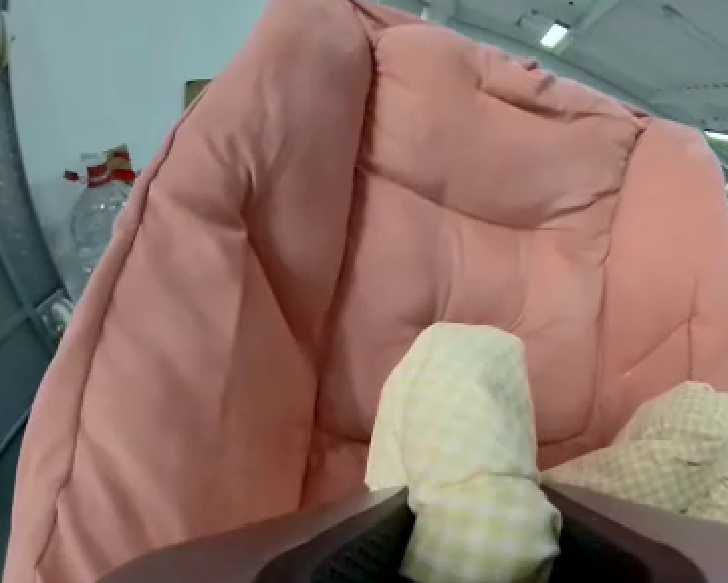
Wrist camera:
Operator: If I'm looking through this camera, how far away is point x=612, y=182?
a. 4 inches b. 21 inches c. 12 inches d. 7 inches
Robot: c.
Operator: What's the depth of point x=608, y=105 in this frame?
a. 19 inches b. 32 inches c. 53 inches d. 12 inches
Robot: d.
Operator: Estimate the camera's range to point x=704, y=277.
a. 19 inches b. 9 inches c. 41 inches d. 4 inches
Robot: b.
